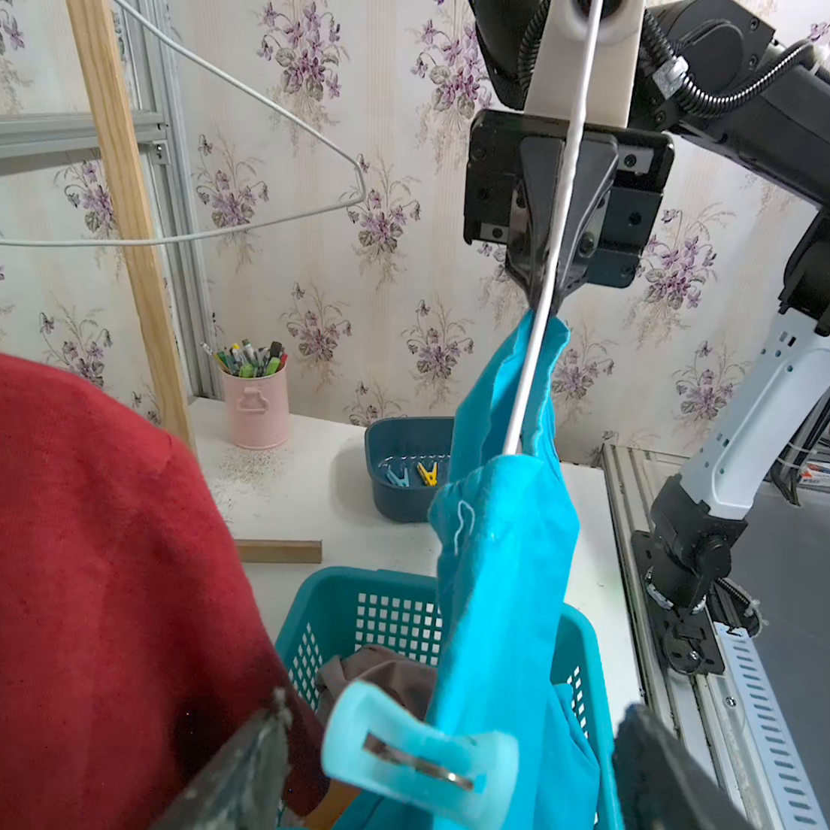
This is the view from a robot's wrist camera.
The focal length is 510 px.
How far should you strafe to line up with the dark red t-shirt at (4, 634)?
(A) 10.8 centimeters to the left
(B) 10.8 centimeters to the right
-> A
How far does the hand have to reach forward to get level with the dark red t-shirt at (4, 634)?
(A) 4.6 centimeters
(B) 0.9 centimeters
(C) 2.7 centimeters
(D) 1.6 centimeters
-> C
